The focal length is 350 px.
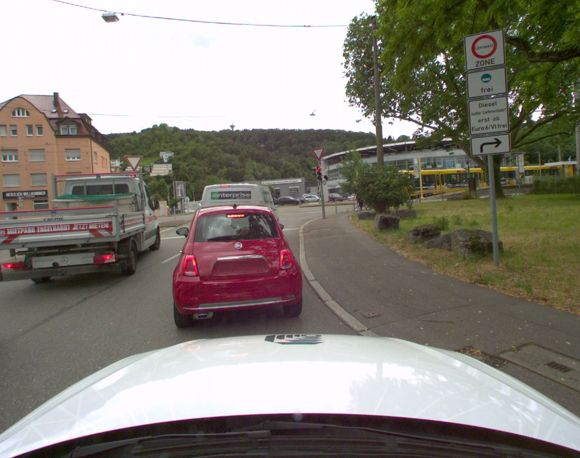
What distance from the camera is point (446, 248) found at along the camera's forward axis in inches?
312

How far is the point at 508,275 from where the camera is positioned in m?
5.52

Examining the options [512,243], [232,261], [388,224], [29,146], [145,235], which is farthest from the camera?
[29,146]

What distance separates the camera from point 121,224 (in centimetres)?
671

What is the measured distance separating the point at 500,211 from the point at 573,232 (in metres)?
7.05

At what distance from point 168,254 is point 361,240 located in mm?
5675

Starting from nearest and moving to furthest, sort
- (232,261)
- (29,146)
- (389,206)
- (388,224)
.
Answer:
1. (232,261)
2. (388,224)
3. (389,206)
4. (29,146)

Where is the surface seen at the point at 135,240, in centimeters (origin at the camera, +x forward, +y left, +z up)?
(818, 362, -27)

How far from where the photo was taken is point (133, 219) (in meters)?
7.66

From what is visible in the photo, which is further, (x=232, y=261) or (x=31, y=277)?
(x=31, y=277)

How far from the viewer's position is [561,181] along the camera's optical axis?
28910 millimetres

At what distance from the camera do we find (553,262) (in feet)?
18.8

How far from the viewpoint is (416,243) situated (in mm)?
8717

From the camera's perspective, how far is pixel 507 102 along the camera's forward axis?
5.61 metres

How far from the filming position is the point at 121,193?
8597 millimetres

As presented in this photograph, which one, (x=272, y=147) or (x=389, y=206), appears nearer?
(x=389, y=206)

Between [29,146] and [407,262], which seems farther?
[29,146]

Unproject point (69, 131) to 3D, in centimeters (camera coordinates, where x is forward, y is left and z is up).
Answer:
(4595, 2972, 1299)

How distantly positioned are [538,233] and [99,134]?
58544 millimetres

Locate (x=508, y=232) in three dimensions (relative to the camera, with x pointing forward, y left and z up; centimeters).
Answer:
(927, -580, -8)

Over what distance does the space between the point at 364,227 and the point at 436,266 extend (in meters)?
6.10

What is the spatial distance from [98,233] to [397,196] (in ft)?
46.5

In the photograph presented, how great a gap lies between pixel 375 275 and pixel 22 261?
6451mm
